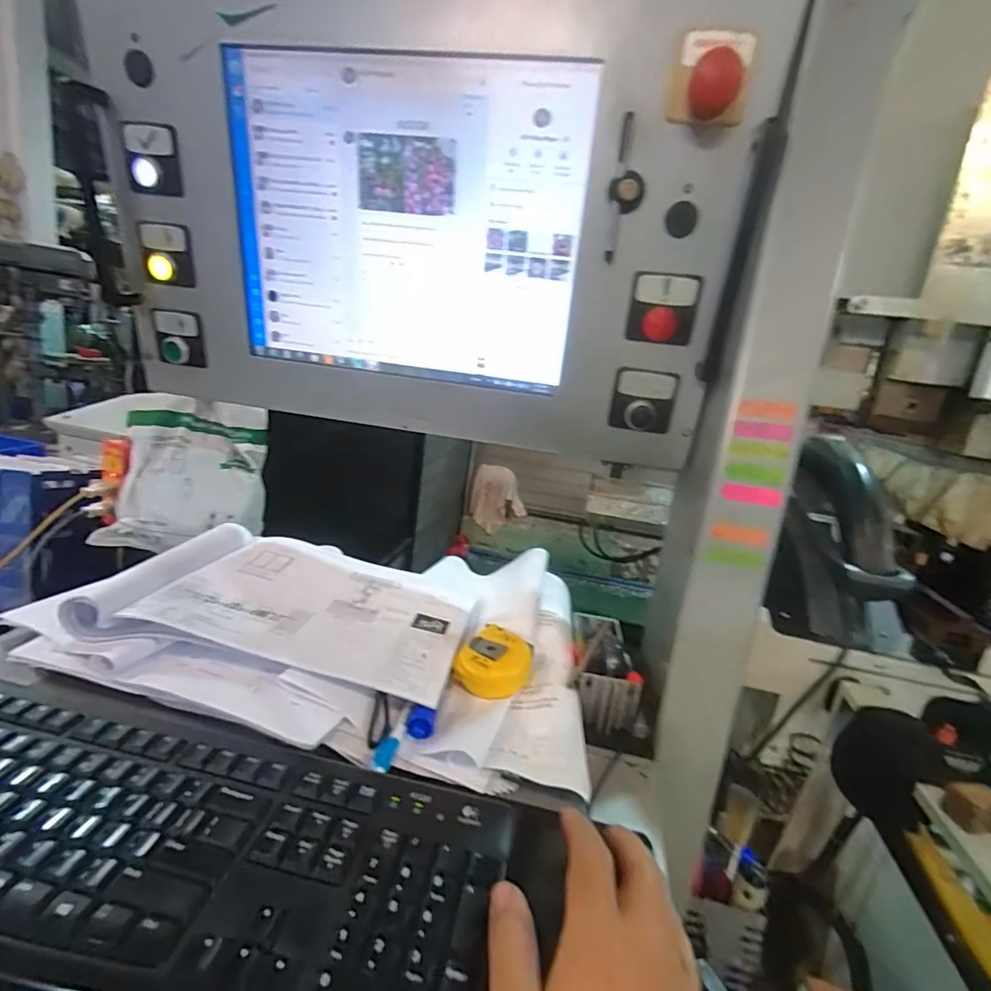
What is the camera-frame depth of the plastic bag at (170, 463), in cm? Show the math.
Opposite edges: (46, 424), (269, 424)
Physical size across the view: about 34.5 cm
Size in pixels = 269 - 46 = 223 px
Focal length: about 520 px
Depth = focal length * physical size / size in pixels = 520 * 34.5 / 223 = 80.4 cm
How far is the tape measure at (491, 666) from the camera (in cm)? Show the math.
Opposite edges: (451, 665), (533, 665)
Physical size across the view: about 7.6 cm
Size in pixels = 533 - 451 = 82 px
Depth = focal length * physical size / size in pixels = 520 * 7.6 / 82 = 48.2 cm
